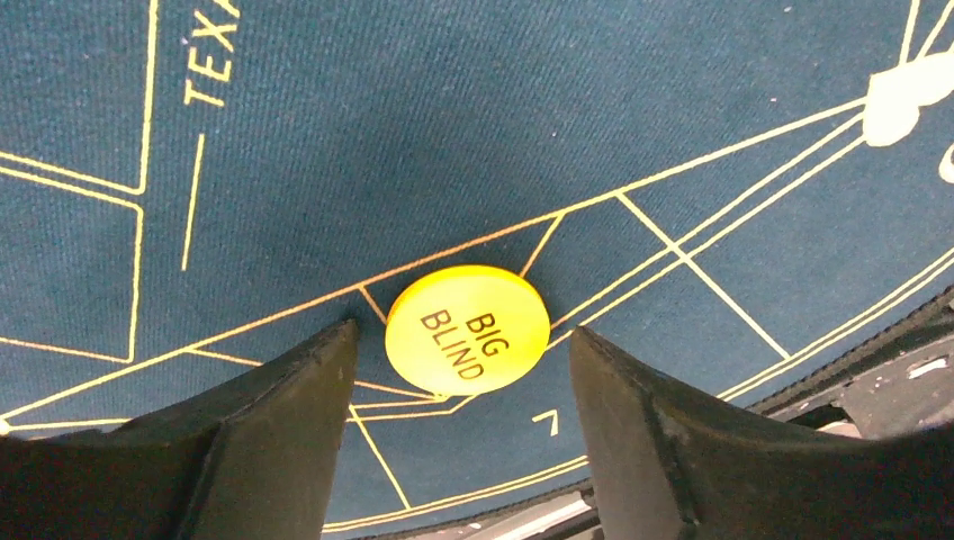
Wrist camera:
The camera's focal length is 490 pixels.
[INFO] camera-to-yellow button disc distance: 14.6 cm
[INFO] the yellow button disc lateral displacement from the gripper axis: 0.2 cm right
